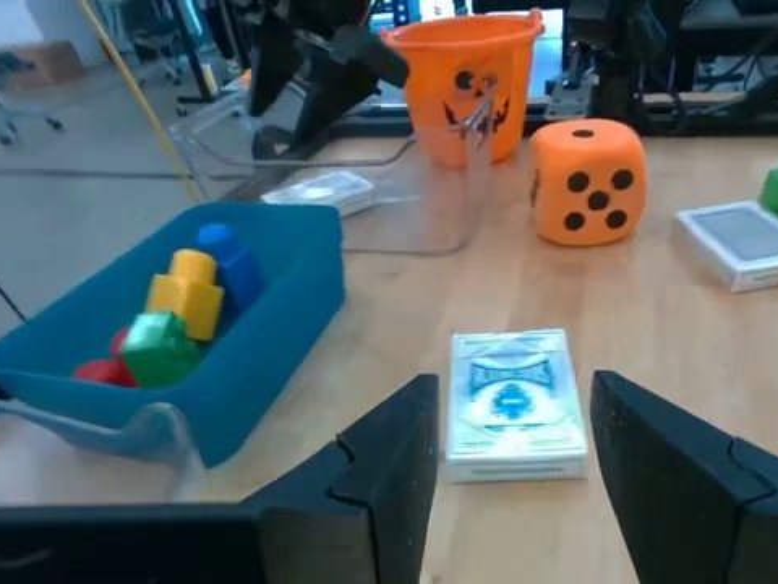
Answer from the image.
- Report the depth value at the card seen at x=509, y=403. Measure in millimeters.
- 268 mm
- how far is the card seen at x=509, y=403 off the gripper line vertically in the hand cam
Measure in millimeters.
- down by 87 mm
